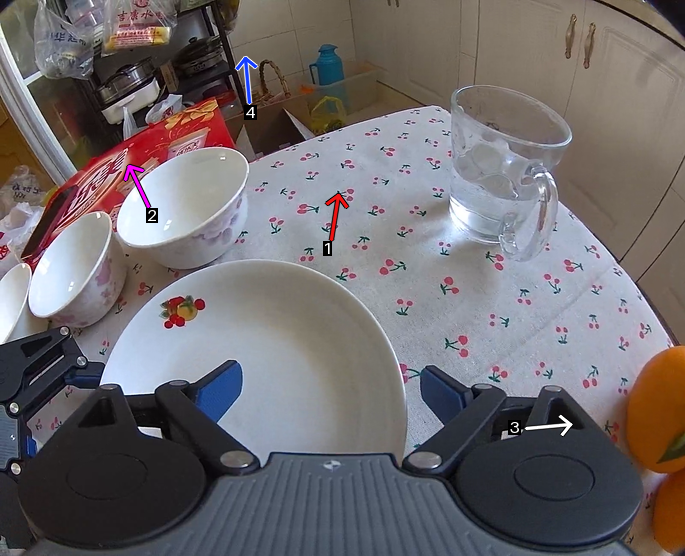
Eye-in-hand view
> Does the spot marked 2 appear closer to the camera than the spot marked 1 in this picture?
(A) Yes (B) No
(B) No
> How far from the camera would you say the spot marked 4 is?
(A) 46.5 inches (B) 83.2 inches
(A) 46.5 inches
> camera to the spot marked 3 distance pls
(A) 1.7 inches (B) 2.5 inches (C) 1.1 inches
(B) 2.5 inches
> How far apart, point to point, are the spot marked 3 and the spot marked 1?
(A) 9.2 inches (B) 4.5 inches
(A) 9.2 inches
